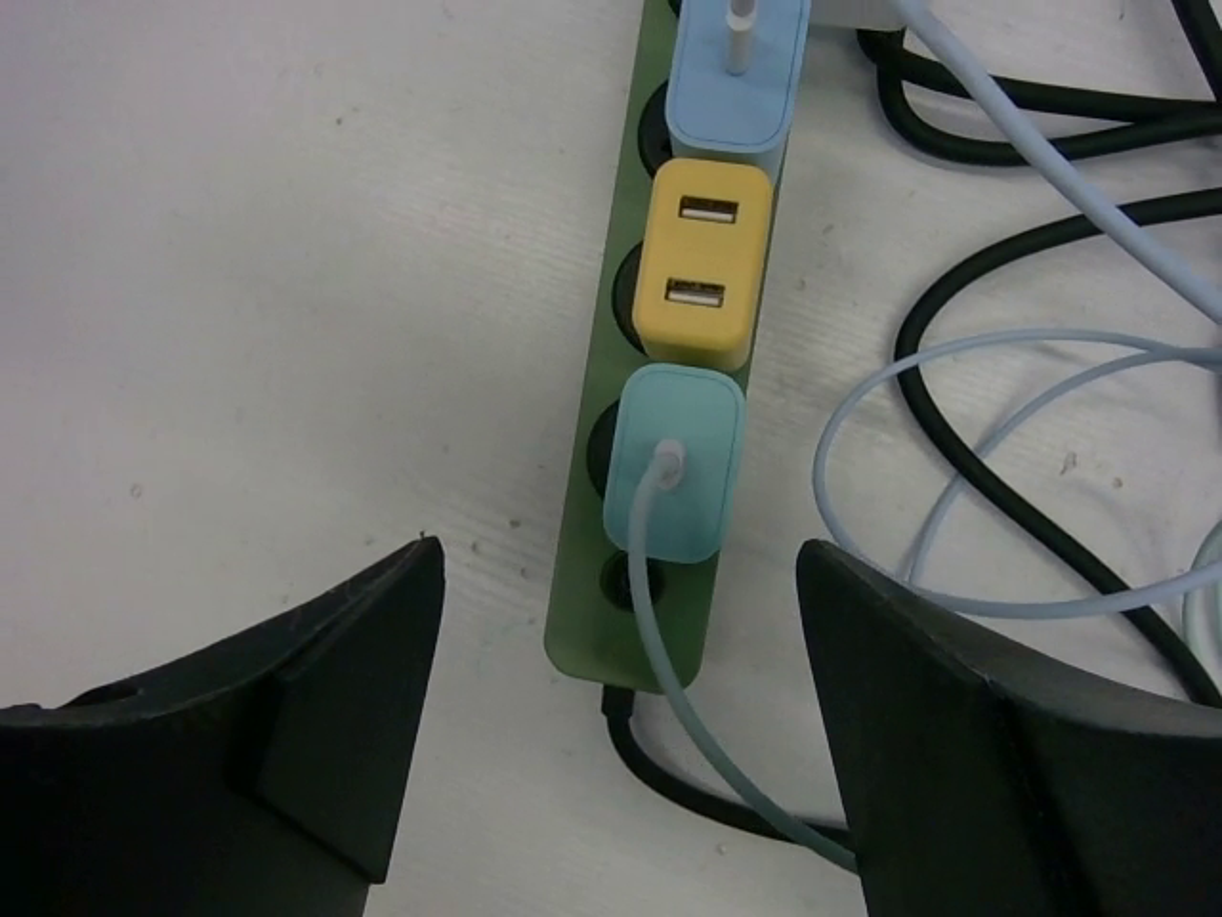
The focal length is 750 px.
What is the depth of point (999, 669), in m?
0.084
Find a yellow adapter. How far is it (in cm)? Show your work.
Position in the image: (711, 209)
Endpoints: (686, 363), (718, 163)
Size in pixels = √((718 - 686)² + (363 - 163)²) = 203 px
True size ≈ 4.2 cm
Depth = focal length × true size / size in pixels = 750 × 4.2 / 203 = 15.5 cm
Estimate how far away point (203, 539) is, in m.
0.255
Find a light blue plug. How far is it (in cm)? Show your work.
Position in the image: (722, 115)
Endpoints: (672, 71), (795, 93)
Size in pixels = √((795 - 672)² + (93 - 71)²) = 125 px
True size ≈ 2.7 cm
Depth = focal length × true size / size in pixels = 750 × 2.7 / 125 = 16.2 cm
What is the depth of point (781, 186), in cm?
22.8
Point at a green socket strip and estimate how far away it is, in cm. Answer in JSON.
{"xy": [592, 640], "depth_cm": 21.0}
